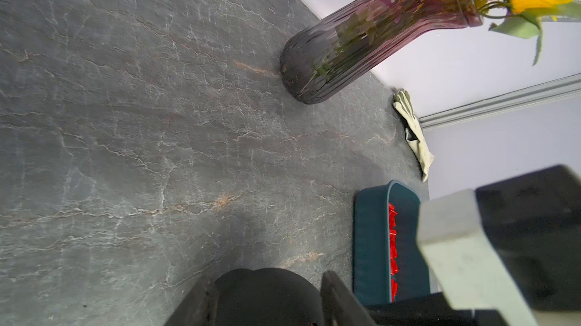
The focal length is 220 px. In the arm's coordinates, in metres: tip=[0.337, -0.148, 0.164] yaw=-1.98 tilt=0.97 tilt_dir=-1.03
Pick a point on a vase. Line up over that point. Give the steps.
Vase: at (424, 2)
Going straight down, the gripper lands at: (160, 253)
Gap right in the picture ≈ 0.160 m
Gap up in the picture ≈ 0.217 m
Picture right, in the arm's axes = (cos(yaw), sin(yaw)) = (cos(-1.98), sin(-1.98)) = (-0.398, -0.917)
Picture up, in the arm's axes = (-sin(yaw), cos(yaw)) = (0.917, -0.398)
Move = gap right · picture right + gap up · picture up = 0.160 · (-0.398, -0.917) + 0.217 · (0.917, -0.398) = (0.135, -0.233) m
Goal = tip + move = (0.337, -0.148) + (0.135, -0.233) = (0.472, -0.381) m
Distance to move = √(0.135² + (-0.233)²) = 0.269 m
Lined up before moving (within 0.02 m)? 0.269 ≥ 0.02, so no
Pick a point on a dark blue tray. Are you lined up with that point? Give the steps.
Dark blue tray: at (371, 244)
Going straight down, the gripper lands at: (160, 253)
Gap right in the picture ≈ 0.303 m
Gap up in the picture ≈ -0.005 m (measured parallel to the ground, though from here the point appears above the landing spot)
Picture right, in the arm's axes = (cos(yaw), sin(yaw)) = (cos(-1.98), sin(-1.98)) = (-0.398, -0.917)
Picture up, in the arm's axes = (-sin(yaw), cos(yaw)) = (0.917, -0.398)
Move = gap right · picture right + gap up · picture up = 0.303 · (-0.398, -0.917) + (-0.005) · (0.917, -0.398) = (-0.125, -0.276) m
Goal = tip + move = (0.337, -0.148) + (-0.125, -0.276) = (0.212, -0.424) m
Distance to move = √((-0.125)² + (-0.276)²) = 0.303 m
Lined up (within 0.02 m)? 0.303 ≥ 0.02, so no
